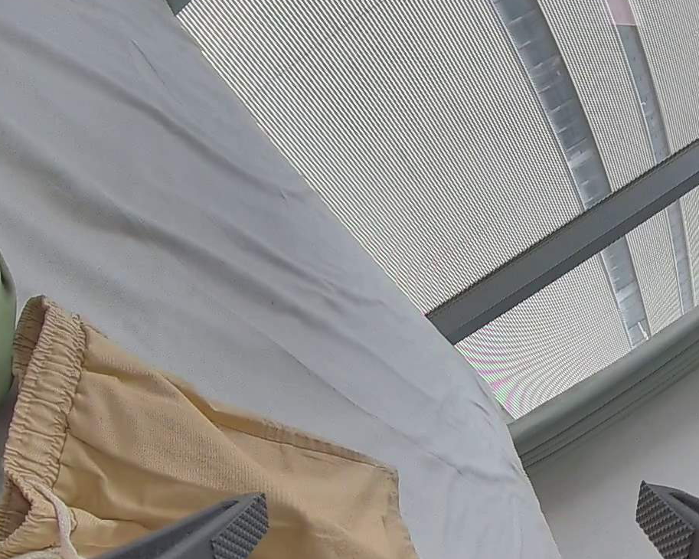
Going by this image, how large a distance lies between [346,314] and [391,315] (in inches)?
10.99

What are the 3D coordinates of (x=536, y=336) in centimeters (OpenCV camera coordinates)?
(78.4, 24.2, 154.4)

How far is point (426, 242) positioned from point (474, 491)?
34.59 inches

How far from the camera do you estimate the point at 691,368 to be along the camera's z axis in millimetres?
1567

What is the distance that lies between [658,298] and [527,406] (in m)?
0.849

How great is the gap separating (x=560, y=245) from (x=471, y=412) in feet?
2.427

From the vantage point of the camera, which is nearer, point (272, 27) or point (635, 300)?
point (272, 27)

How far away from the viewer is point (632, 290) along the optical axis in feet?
4.802

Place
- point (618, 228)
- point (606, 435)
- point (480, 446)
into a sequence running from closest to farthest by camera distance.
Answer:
point (480, 446)
point (618, 228)
point (606, 435)

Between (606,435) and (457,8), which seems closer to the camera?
(457,8)

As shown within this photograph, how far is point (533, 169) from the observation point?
126.4 centimetres

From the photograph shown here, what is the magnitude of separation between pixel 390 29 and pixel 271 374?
99.6 cm

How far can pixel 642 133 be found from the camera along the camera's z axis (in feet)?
3.897

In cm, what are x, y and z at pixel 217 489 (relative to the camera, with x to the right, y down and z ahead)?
(-8.2, 12.1, 21.8)

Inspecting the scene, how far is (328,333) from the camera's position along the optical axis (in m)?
0.643

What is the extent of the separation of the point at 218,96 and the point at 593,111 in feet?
3.869

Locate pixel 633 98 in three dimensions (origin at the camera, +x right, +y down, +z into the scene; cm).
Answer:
(98.3, -67.9, 111.7)

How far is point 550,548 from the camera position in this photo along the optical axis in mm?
896

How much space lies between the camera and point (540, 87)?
3.634 ft

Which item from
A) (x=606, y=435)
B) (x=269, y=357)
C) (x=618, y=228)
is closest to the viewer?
(x=269, y=357)

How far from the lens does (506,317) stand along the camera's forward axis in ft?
4.849

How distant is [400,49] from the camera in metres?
1.044

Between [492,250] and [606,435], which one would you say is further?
[606,435]
